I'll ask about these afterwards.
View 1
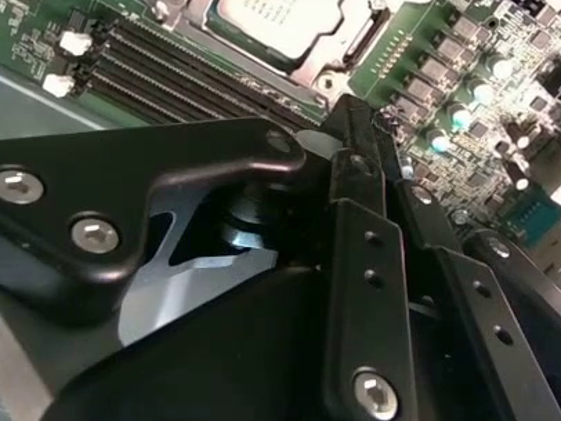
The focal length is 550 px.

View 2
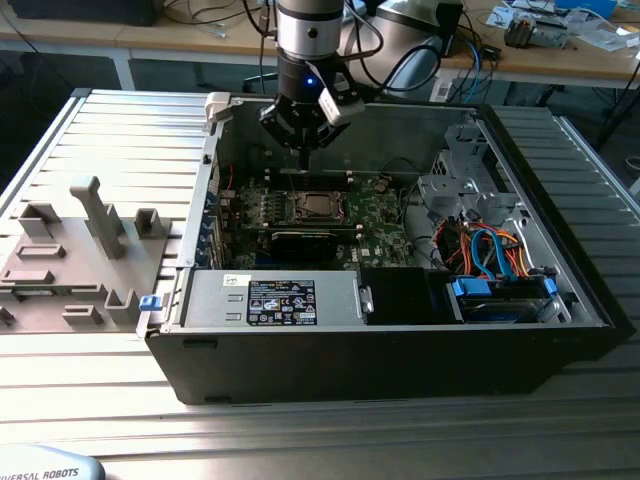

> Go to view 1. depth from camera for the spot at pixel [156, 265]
96 mm
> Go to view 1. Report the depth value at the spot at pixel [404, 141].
244 mm
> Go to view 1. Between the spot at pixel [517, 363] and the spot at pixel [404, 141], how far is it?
177 mm
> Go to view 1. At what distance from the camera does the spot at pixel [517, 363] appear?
77 mm
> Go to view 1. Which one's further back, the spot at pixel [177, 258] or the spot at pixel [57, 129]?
The spot at pixel [57, 129]
